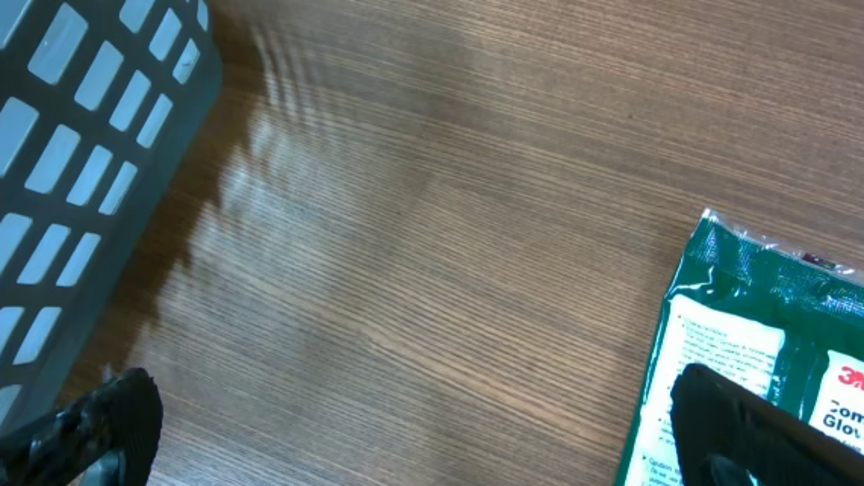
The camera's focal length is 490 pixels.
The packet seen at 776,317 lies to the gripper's right.
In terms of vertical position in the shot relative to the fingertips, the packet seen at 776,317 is further up.
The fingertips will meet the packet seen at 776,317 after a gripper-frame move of 0.173 m right, 0.072 m down and 0.120 m forward.
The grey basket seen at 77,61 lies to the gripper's left.
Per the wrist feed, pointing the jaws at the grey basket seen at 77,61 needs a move up.
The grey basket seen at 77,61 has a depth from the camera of 0.181 m.
